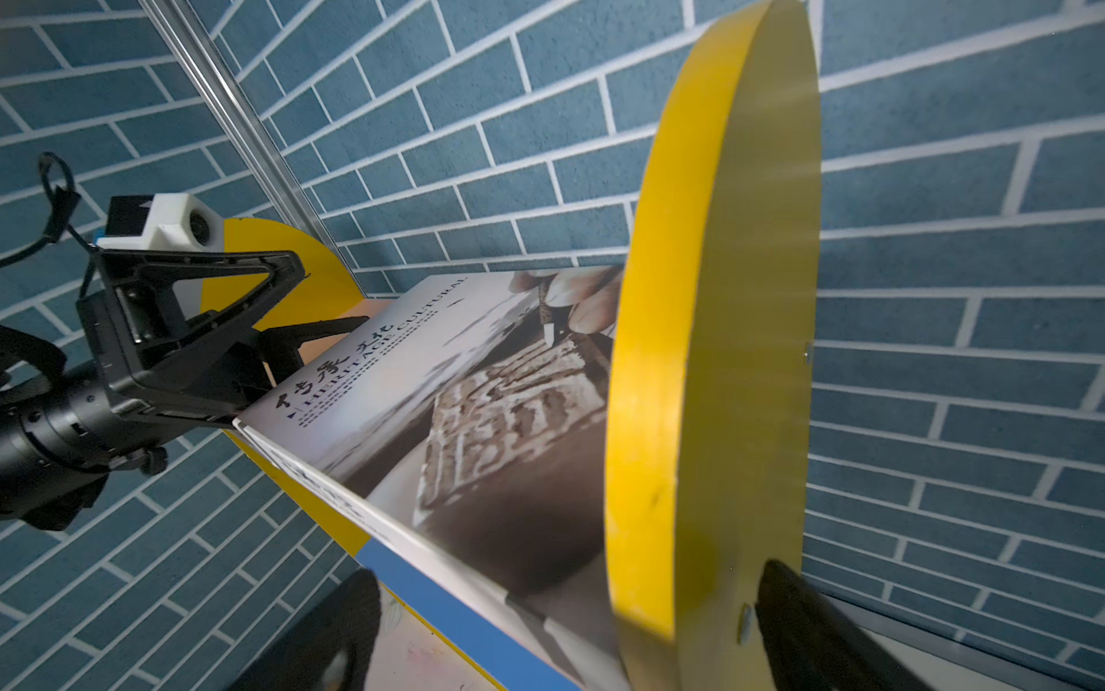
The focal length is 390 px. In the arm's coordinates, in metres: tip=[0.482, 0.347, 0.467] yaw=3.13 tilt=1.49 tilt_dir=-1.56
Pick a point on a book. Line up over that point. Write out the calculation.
Book: pixel (439, 425)
Going straight down, the gripper lands at: (558, 586)
Gap right in the image ≈ -0.052 m
Gap up in the image ≈ 0.070 m
Image right, in the arm's axes = (cos(yaw), sin(yaw)) = (cos(3.13), sin(3.13)) = (-1.000, 0.012)
Image up, in the arm's axes = (-sin(yaw), cos(yaw)) = (-0.012, -1.000)
Move = gap right * image right + gap up * image up = -0.052 * (-1.000, 0.012) + 0.070 * (-0.012, -1.000) = (0.051, -0.071) m
New position = tip + move = (0.482, 0.347) + (0.051, -0.071) = (0.533, 0.276) m
Distance to move = sqrt(0.051^2 + (-0.071)^2) = 0.087 m
Lined up before moving (within 0.02 m)? 0.087 >= 0.02, so no
